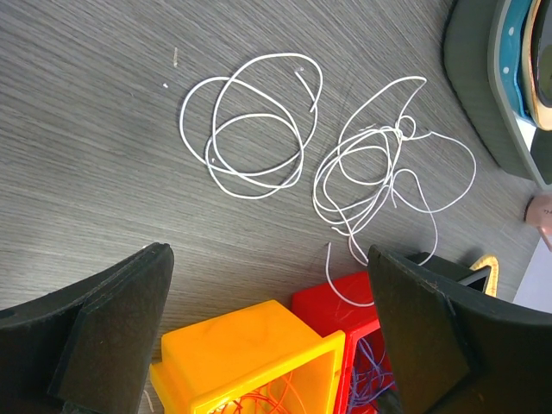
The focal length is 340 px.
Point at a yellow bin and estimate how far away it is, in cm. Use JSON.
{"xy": [221, 358], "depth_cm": 21.7}
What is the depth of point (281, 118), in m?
0.25
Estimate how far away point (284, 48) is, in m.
0.24
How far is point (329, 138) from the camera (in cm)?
29.0
